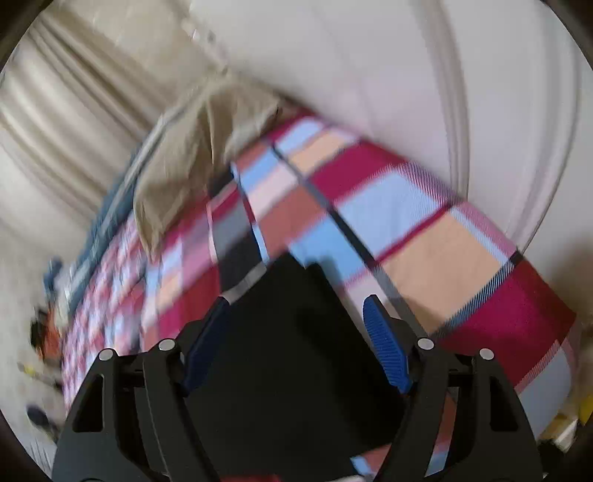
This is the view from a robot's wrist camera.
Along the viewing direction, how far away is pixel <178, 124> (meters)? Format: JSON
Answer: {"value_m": 0.326}
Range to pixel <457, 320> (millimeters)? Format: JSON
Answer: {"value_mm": 100}
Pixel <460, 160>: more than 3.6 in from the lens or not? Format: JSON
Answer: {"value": true}
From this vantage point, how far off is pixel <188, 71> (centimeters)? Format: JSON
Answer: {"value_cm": 104.1}
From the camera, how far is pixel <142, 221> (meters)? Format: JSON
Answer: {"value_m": 0.361}
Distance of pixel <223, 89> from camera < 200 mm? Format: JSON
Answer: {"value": false}
